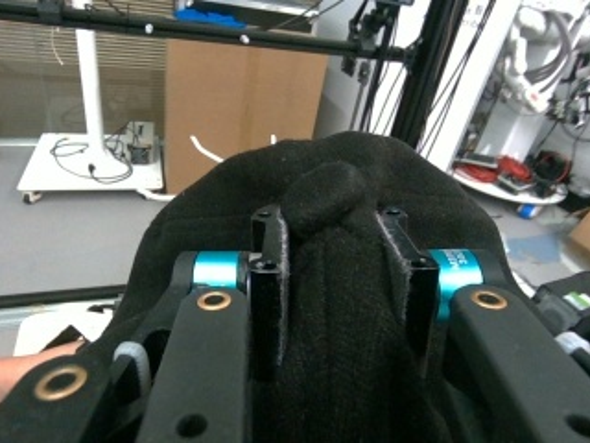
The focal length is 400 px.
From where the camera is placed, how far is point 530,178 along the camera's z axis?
270.1 centimetres

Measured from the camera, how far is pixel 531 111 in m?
2.466

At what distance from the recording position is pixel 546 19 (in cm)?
226.9

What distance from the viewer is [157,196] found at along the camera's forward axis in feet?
6.971

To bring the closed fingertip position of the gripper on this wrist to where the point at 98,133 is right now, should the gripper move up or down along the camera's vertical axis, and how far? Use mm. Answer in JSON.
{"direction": "up", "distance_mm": 507}

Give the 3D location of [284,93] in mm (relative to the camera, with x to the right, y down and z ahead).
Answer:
(-50, -624, 1948)

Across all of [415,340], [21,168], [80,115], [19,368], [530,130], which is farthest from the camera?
[530,130]

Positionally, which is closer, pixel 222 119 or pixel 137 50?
pixel 222 119

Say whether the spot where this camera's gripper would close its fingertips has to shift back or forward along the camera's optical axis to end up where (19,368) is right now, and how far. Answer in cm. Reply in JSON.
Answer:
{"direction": "forward", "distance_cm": 33.2}

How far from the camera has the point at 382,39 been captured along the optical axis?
1.156 meters

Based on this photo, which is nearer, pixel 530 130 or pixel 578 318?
pixel 578 318

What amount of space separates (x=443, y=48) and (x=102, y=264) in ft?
5.003

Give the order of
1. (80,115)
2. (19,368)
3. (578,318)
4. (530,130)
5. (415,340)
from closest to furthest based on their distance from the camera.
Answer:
(415,340) → (19,368) → (578,318) → (80,115) → (530,130)

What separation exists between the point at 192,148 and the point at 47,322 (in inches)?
56.21

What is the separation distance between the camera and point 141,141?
91.58 inches

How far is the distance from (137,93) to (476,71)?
1973mm

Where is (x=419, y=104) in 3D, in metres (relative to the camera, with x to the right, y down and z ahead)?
(0.369, -0.348, 1.198)

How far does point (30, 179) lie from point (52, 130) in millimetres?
615

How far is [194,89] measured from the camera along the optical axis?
1.793m

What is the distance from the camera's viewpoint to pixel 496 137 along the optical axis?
2780mm

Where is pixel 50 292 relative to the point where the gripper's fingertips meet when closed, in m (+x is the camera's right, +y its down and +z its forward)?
(-0.927, 0.261, 1.365)

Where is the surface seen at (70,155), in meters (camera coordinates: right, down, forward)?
(-1.290, -0.377, 2.259)

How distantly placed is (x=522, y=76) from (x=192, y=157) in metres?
1.952

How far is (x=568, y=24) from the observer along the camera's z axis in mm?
2276

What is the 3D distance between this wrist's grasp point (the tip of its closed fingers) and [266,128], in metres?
1.966

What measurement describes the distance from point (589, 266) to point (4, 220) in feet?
9.975

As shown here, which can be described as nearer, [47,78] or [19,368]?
[19,368]
